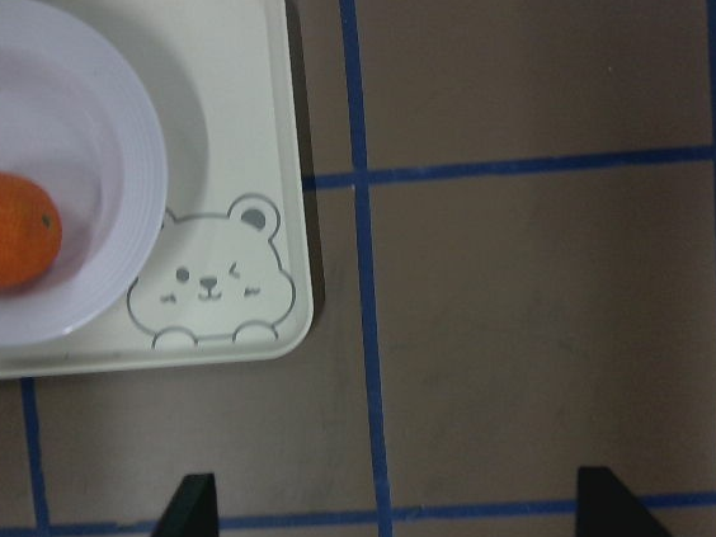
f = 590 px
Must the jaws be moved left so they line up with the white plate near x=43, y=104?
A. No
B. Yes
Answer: B
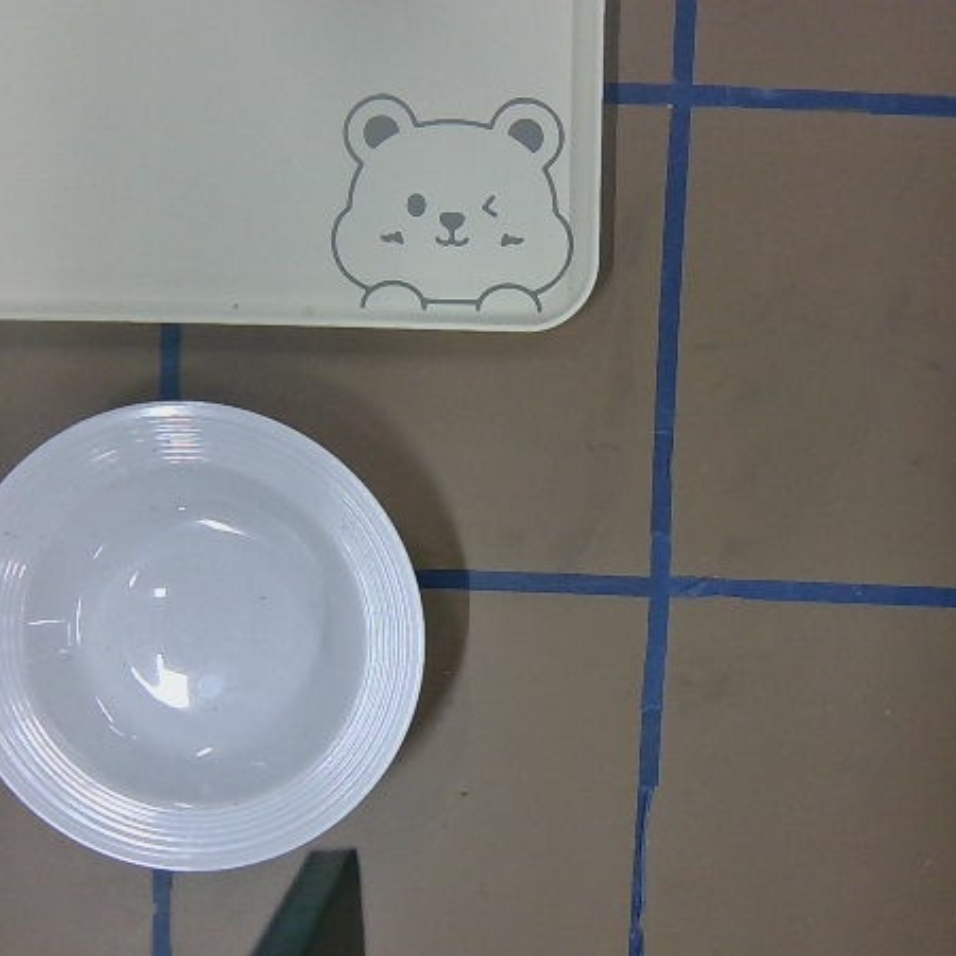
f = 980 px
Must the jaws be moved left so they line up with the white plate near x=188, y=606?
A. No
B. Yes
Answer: B
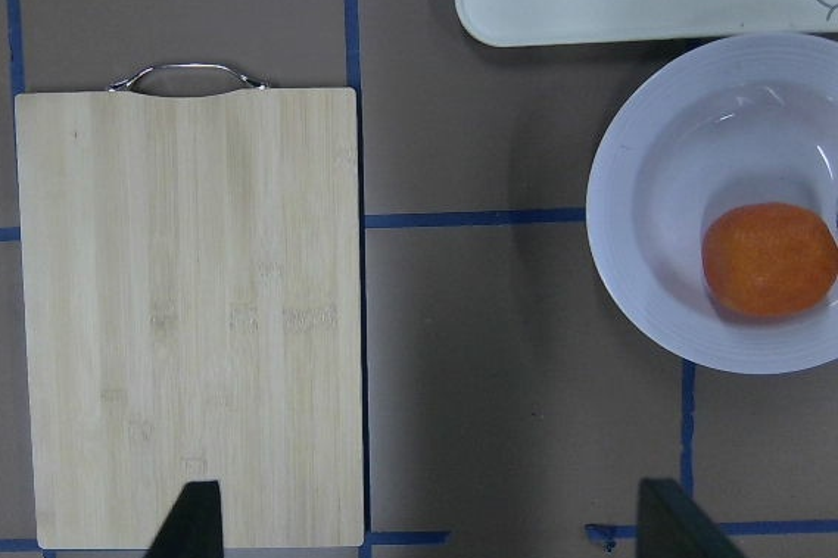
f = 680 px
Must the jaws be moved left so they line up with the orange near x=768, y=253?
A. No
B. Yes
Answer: A
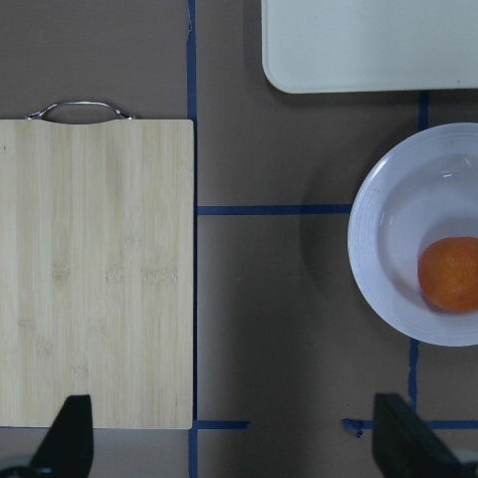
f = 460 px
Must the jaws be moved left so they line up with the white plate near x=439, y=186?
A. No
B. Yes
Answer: A
